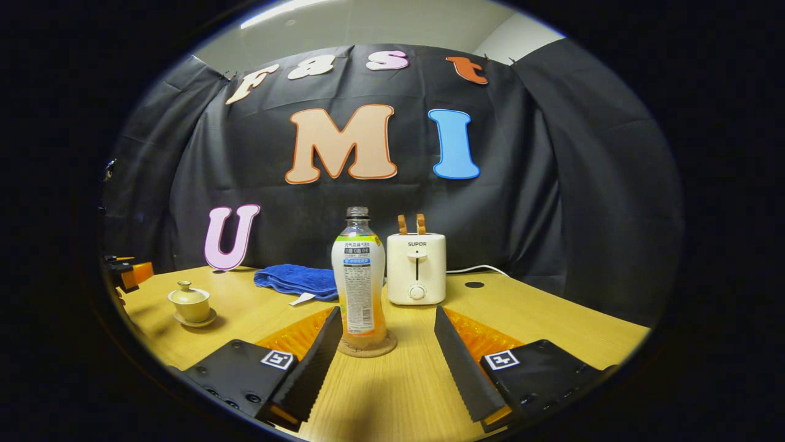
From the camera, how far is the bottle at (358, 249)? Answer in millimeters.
218 mm
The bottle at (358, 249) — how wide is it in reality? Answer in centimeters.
5.8 cm
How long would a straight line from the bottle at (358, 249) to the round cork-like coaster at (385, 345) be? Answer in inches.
6.8 in
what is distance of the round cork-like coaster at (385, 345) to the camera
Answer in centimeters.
24.3 cm
